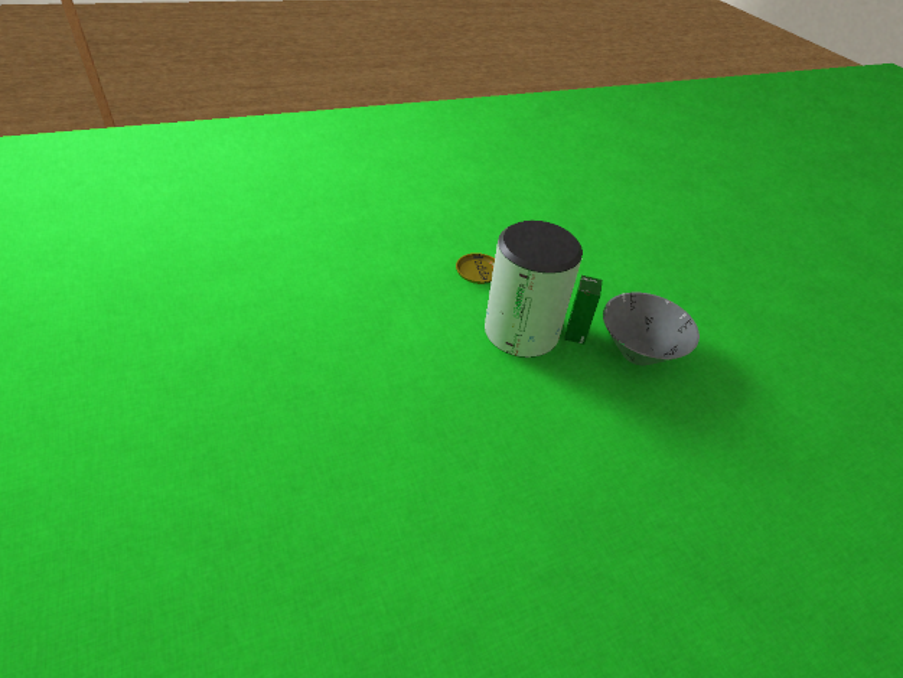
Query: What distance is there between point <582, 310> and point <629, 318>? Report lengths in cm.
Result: 6.3
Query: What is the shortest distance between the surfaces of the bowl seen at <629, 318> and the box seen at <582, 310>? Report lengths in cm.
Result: 0.8
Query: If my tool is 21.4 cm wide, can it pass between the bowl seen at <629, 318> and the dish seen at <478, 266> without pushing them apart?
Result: no
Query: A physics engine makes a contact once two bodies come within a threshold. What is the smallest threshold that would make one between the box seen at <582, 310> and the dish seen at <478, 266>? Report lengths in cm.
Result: 9.2
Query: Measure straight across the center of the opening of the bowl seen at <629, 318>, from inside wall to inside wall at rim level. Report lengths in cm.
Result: 8.7
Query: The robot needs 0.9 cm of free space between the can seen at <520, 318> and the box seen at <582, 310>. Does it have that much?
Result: no
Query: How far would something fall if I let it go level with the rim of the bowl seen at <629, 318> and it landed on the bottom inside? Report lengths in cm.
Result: 3.8
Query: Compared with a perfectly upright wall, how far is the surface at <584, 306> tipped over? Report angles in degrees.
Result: 0
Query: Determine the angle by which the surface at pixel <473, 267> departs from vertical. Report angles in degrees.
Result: 89
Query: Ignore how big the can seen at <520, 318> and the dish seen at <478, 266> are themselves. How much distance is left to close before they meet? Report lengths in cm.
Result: 3.8
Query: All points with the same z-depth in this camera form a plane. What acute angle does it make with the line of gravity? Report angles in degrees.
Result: 45
